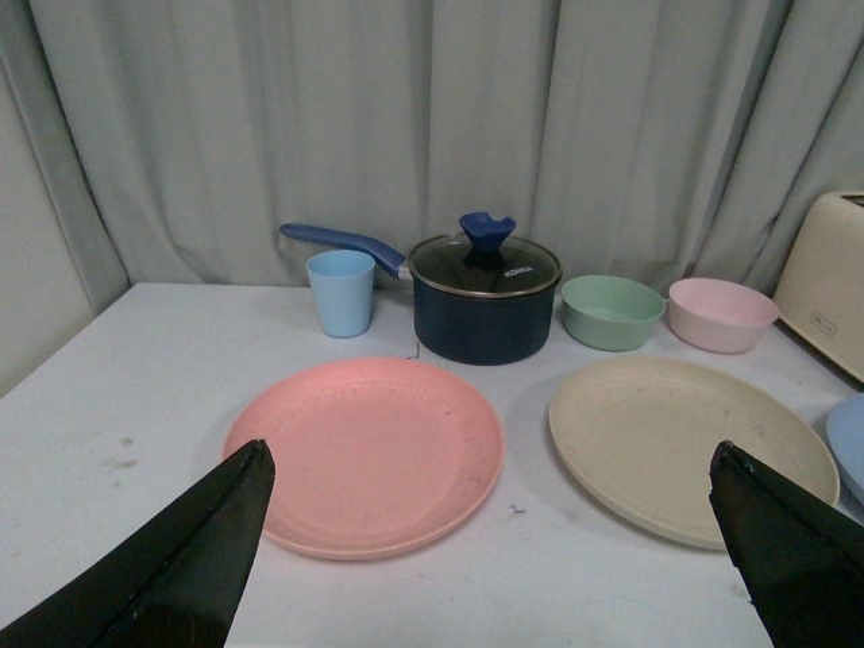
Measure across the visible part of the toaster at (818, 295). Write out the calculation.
Real size ≈ 17.5 cm
Opposite edges: (818, 197), (818, 350)
Size in pixels = 350 − 197 = 153 px
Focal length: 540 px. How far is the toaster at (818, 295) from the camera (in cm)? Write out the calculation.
Distance = focal length × real size / size in pixels = 540 × 17.5 / 153 = 61.8 cm
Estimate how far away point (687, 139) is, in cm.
60.3
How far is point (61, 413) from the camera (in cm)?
50.6
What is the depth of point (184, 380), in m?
0.554
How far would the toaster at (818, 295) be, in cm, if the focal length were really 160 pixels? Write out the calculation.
Distance = focal length × real size / size in pixels = 160 × 17.5 / 153 = 18.3 cm
